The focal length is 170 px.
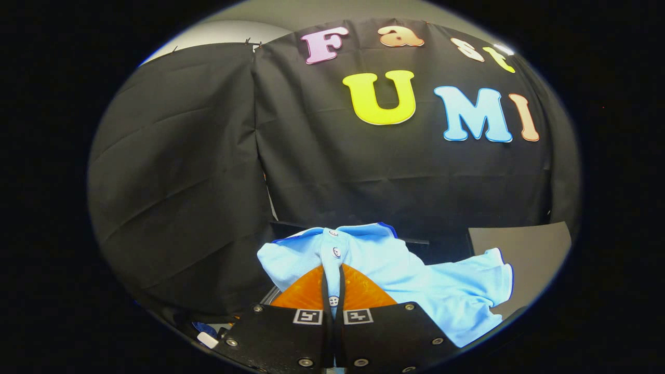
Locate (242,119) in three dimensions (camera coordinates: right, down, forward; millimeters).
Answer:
(-469, -418, 665)

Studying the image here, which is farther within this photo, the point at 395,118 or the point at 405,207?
the point at 405,207

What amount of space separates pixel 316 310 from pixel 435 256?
1020mm

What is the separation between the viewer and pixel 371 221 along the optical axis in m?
0.868

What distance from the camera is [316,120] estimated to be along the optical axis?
72.4 centimetres

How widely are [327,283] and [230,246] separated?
0.772 meters

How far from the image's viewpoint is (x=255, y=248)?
742 mm

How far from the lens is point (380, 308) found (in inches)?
2.60

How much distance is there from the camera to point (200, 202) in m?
0.548

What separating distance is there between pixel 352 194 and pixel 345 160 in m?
0.193

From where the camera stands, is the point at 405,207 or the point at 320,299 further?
the point at 405,207

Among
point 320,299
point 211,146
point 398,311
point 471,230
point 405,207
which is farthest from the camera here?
point 405,207

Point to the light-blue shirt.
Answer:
(405,275)

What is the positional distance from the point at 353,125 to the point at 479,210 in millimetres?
782

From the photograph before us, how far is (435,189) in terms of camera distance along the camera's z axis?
706 mm

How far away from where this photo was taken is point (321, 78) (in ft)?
2.090

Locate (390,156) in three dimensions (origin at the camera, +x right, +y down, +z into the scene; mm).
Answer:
(239, -196, 728)

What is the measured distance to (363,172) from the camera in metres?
0.784
